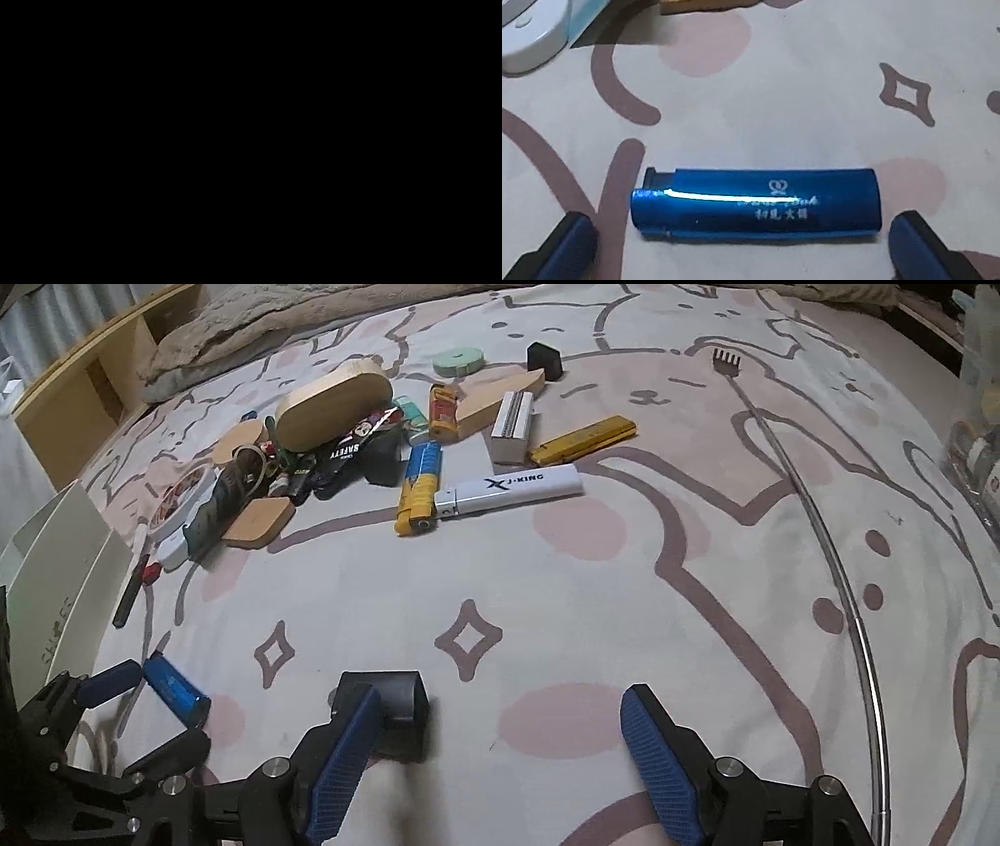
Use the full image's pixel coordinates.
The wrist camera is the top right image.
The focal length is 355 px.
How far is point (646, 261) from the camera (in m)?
0.104
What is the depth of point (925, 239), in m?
0.086
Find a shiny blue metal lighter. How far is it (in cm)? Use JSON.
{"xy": [757, 205], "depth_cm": 10.5}
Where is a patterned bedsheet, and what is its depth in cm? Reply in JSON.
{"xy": [800, 77], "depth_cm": 14.8}
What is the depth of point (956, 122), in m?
0.133
